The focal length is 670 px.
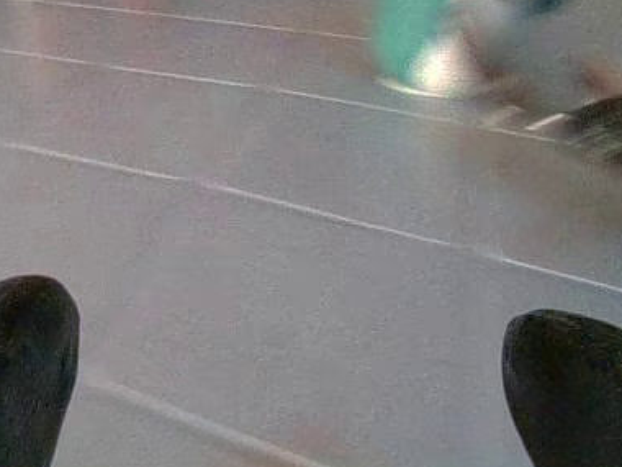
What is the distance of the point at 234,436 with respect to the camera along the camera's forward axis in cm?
16.0

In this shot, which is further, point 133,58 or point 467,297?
point 133,58

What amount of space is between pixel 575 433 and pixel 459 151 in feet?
0.746

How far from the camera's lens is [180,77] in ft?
1.192

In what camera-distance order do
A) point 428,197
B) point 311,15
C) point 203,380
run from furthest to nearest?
point 311,15 > point 428,197 > point 203,380

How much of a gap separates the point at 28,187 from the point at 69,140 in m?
0.045

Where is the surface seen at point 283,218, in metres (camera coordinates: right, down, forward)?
(-0.011, -0.005, 0.247)

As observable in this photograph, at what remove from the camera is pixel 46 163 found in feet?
0.904

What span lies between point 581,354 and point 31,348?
0.224 feet

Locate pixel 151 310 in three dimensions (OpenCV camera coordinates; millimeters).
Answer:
(-49, 23, 198)

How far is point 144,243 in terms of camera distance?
0.749 ft

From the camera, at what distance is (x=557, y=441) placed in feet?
0.286

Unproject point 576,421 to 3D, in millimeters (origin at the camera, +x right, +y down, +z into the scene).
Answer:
(33, 23, 83)

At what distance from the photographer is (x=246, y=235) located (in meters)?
0.236

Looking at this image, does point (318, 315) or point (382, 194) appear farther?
point (382, 194)

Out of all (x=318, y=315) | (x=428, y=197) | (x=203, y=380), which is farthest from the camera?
(x=428, y=197)

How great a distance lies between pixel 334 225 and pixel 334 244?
12 mm

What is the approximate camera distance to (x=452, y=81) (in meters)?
0.337

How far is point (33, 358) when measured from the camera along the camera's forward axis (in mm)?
77

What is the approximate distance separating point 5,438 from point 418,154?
0.812 ft

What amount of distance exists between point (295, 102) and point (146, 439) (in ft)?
0.716

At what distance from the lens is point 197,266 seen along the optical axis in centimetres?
21.9

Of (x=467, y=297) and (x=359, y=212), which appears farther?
(x=359, y=212)
